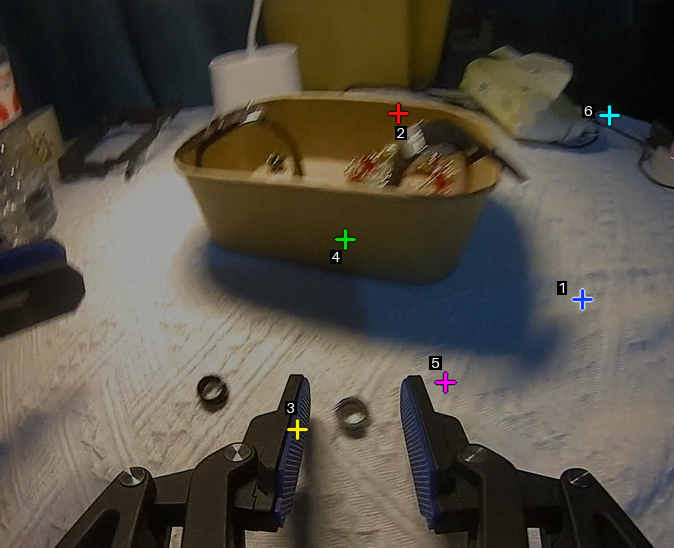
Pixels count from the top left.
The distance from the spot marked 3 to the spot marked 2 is 7.7 inches.
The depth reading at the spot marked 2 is 8.4 inches.
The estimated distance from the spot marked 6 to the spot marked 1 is 17.7 inches.
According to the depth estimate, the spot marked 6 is 15.1 inches from the camera.
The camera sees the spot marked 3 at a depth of 3.8 inches.
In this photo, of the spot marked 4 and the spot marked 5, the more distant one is the spot marked 4.
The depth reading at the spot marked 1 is 6.1 inches.
